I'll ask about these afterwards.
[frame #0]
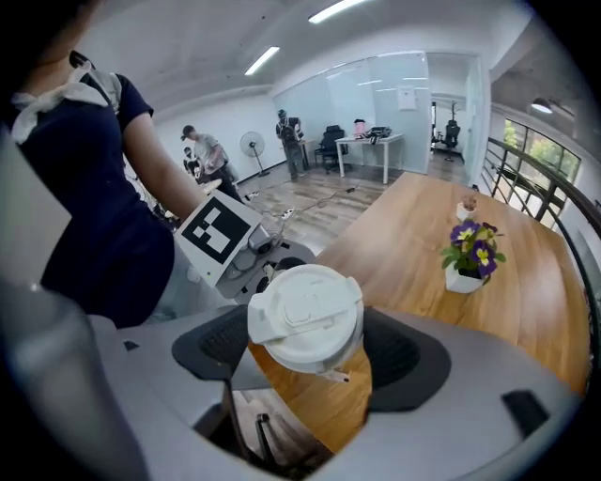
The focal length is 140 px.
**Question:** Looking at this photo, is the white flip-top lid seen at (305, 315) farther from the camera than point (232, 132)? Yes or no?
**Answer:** no

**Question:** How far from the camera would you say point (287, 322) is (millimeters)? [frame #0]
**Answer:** 83 mm

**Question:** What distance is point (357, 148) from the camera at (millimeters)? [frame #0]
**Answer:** 2775 mm

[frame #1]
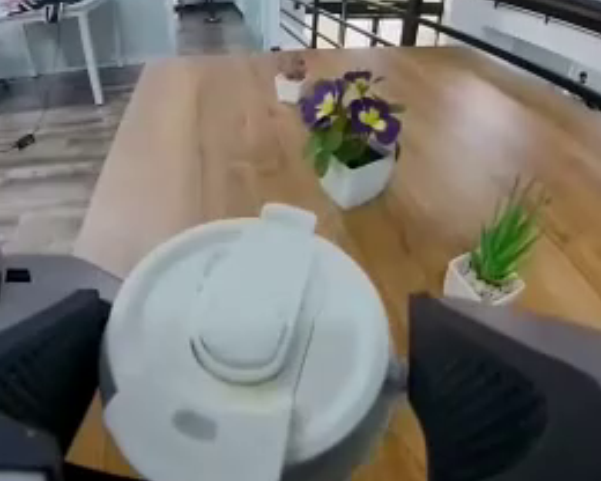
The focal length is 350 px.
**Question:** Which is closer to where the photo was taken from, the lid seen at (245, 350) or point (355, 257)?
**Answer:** the lid seen at (245, 350)

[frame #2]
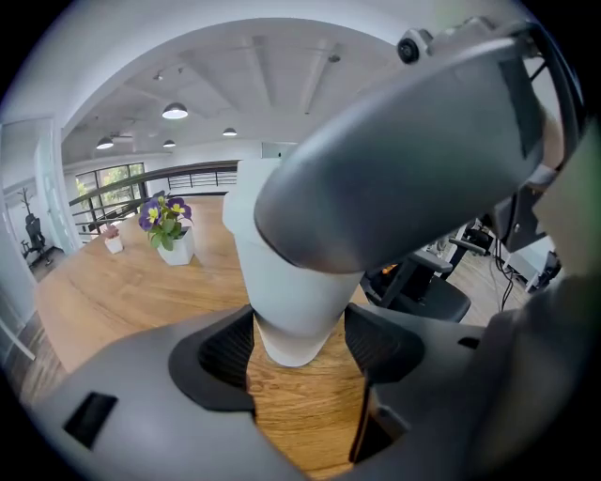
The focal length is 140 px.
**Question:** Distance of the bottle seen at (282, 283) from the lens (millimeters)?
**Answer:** 55 mm

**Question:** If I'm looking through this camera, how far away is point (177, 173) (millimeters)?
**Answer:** 803 mm

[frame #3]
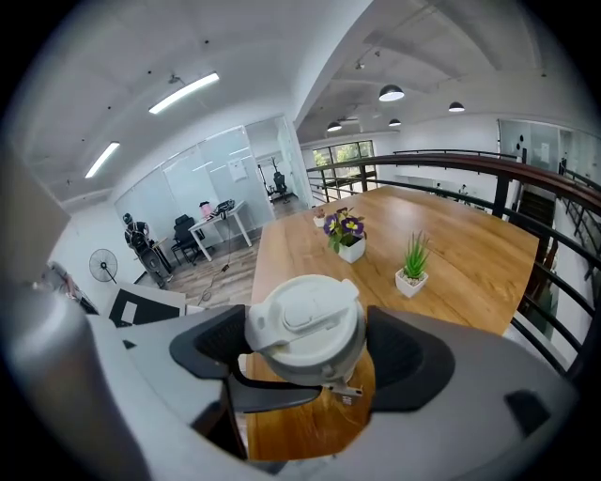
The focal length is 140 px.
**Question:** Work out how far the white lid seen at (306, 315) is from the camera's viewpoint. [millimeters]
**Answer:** 80 mm

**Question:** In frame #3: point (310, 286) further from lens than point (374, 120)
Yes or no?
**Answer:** no

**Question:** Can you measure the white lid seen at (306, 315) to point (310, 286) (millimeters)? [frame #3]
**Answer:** 21 mm

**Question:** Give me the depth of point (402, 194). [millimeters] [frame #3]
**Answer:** 748 mm

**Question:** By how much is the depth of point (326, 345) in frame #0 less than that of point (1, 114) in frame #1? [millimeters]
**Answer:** 1852 mm

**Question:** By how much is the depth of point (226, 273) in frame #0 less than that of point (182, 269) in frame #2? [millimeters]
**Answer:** 104 mm

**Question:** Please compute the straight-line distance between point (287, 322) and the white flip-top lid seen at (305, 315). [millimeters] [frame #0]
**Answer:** 13 mm

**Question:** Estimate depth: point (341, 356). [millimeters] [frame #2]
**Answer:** 142 mm

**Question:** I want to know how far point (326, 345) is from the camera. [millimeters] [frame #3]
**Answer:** 82 mm

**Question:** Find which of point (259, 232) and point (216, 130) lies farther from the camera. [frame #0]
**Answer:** point (216, 130)

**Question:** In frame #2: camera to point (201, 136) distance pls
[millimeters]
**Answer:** 4043 mm

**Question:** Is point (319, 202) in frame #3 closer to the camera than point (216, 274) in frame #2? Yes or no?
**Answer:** no

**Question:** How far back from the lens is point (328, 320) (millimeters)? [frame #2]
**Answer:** 74 mm

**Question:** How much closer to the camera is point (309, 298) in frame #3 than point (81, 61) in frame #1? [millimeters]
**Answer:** 2349 mm

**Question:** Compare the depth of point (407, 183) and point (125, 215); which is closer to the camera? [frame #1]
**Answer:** point (125, 215)

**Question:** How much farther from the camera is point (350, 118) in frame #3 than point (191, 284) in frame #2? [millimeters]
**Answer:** 3658 mm

